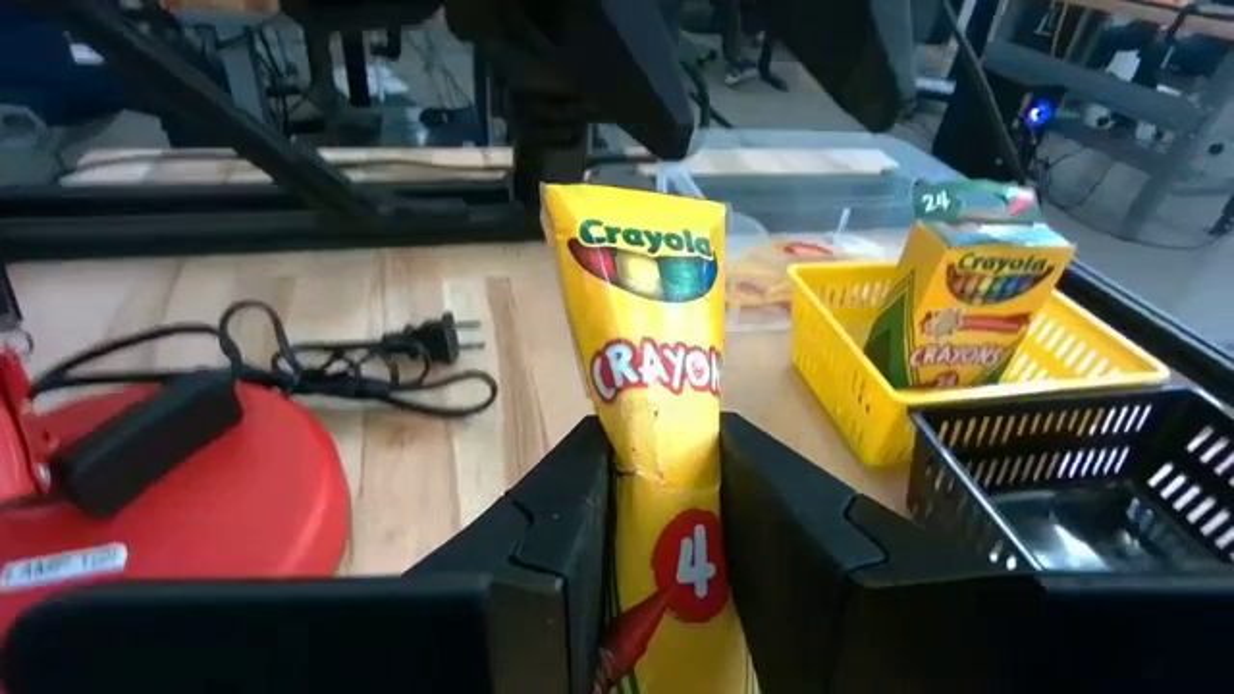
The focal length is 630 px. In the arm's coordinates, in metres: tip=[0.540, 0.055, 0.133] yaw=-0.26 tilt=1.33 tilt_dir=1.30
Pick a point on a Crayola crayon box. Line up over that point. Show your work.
Crayola crayon box: pixel (656, 417)
Spot straight below the gripper: (675, 448)
Gap right in the image: about -0.005 m
Gap up in the image: about -0.010 m (measured parallel to the ground, though from here the point appears above the landing spot)
Image right, in the arm's axes = (cos(yaw), sin(yaw)) = (cos(-0.26), sin(-0.26)) = (0.966, -0.257)
Image up, in the arm's axes = (-sin(yaw), cos(yaw)) = (0.257, 0.966)
Move = gap right * image right + gap up * image up = -0.005 * (0.966, -0.257) + (-0.010) * (0.257, 0.966) = (-0.007, -0.008) m
Target = tip + move = (0.540, 0.055) + (-0.007, -0.008) = (0.533, 0.047) m
Length of the move = sqrt((-0.007)^2 + (-0.008)^2) = 0.011 m
Lined up already (within 0.02 m)? 0.011 < 0.02, so yes
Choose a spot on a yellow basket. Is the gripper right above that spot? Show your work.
Yellow basket: pixel (849, 380)
Spot straight below the gripper: (675, 448)
Gap right in the image: about 0.106 m
Gap up in the image: about 0.159 m
Image right, in the arm's axes = (cos(yaw), sin(yaw)) = (cos(-0.26), sin(-0.26)) = (0.966, -0.257)
Image up, in the arm's axes = (-sin(yaw), cos(yaw)) = (0.257, 0.966)
Move = gap right * image right + gap up * image up = 0.106 * (0.966, -0.257) + 0.159 * (0.257, 0.966) = (0.143, 0.126) m
Target = tip + move = (0.540, 0.055) + (0.143, 0.126) = (0.683, 0.181) m
Length of the move = sqrt(0.143^2 + 0.126^2) = 0.191 m
Lined up (within 0.02 m)? 0.191 >= 0.02, so no
